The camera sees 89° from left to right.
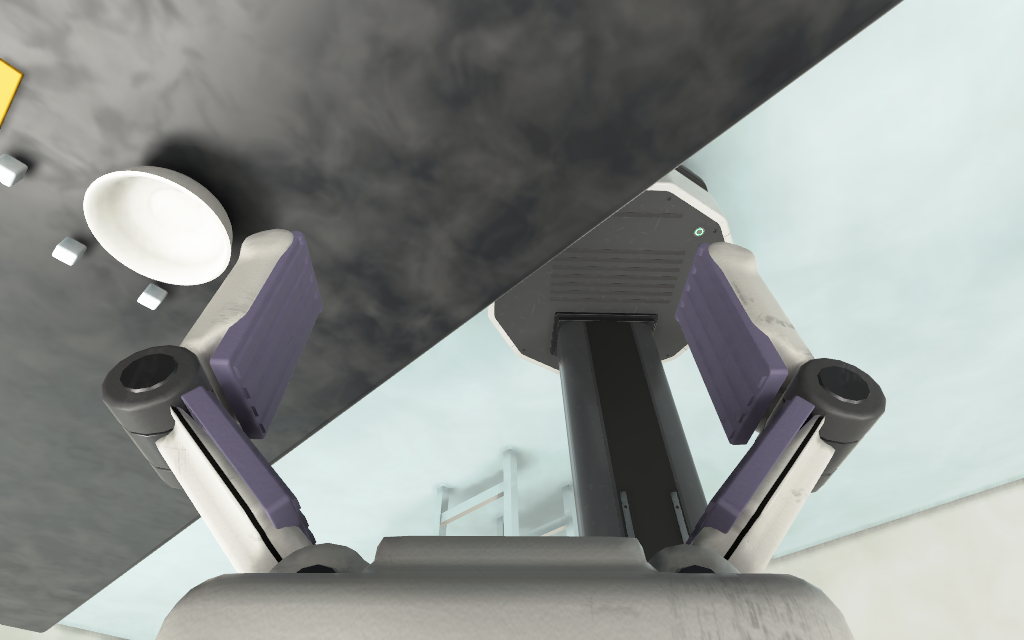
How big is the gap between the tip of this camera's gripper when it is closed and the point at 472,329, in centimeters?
144.0

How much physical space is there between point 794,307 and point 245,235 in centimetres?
154.7

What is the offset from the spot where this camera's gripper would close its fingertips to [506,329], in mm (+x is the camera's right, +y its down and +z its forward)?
(-11, 35, 1089)

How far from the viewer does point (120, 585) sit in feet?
9.05

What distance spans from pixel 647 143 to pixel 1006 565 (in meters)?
2.81

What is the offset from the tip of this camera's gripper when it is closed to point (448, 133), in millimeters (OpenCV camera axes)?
(-39, -109, 202)

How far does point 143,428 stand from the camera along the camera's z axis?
87 mm

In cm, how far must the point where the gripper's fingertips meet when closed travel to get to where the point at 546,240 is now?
26.4

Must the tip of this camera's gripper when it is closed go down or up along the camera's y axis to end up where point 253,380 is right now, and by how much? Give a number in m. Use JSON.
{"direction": "down", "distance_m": 0.024}

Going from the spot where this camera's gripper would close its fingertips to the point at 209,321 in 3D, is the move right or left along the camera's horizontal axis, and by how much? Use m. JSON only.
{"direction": "left", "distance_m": 0.056}

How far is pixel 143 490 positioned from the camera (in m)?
0.62

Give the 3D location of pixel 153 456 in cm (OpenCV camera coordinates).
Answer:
(-6.4, 2.4, 9.3)

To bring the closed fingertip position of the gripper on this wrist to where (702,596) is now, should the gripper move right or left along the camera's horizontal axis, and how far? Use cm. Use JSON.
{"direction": "right", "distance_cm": 2.2}

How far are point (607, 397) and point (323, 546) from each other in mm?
982

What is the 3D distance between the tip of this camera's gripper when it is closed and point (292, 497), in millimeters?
77

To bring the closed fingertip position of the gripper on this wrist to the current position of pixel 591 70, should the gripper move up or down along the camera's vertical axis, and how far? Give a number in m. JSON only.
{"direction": "up", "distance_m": 0.139}

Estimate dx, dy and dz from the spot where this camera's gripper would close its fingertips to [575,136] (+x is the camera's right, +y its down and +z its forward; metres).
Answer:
(0.044, -0.108, 0.205)

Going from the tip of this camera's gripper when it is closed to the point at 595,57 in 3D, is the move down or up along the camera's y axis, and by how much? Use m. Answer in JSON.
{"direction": "up", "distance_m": 0.144}

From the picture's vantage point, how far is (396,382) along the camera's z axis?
1724 millimetres

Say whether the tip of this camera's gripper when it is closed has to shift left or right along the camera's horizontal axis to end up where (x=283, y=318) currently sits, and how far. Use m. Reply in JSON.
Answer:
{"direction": "left", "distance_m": 0.048}
